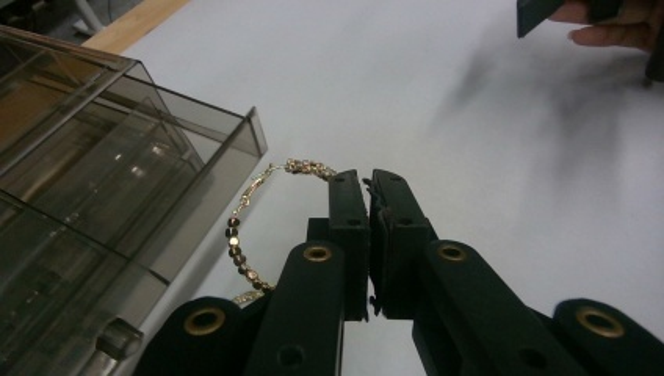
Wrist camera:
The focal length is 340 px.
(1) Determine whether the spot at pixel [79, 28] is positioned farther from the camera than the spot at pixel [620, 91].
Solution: Yes.
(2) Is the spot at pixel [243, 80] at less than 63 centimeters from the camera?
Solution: Yes.
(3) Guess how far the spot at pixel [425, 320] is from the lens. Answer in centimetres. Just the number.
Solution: 7.4
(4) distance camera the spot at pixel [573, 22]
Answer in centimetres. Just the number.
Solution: 24.1
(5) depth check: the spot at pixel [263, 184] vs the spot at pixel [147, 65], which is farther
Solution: spot at pixel [147, 65]
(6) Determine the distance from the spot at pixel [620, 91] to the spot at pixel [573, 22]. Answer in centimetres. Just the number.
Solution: 7.9
